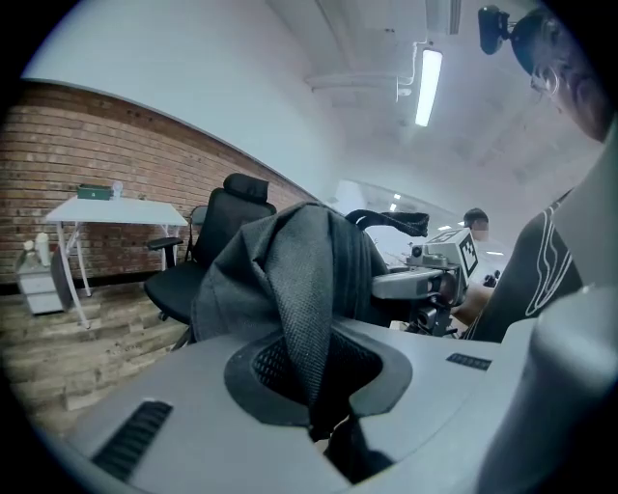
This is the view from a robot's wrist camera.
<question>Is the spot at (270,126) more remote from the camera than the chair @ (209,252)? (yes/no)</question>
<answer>yes</answer>
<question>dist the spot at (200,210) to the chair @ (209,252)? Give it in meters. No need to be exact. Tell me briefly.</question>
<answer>The vector from the spot at (200,210) to the chair @ (209,252) has a length of 0.56m.</answer>
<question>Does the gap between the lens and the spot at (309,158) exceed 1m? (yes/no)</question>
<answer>yes</answer>
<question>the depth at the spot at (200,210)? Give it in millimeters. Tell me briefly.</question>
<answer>In camera coordinates, the spot at (200,210) has a depth of 1155mm.</answer>
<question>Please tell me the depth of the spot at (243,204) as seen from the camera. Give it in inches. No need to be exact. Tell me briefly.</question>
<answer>Along the camera's viewing axis, the spot at (243,204) is 37in out.</answer>
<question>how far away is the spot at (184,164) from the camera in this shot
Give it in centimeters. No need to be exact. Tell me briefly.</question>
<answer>The spot at (184,164) lies at roughly 90cm from the camera.</answer>
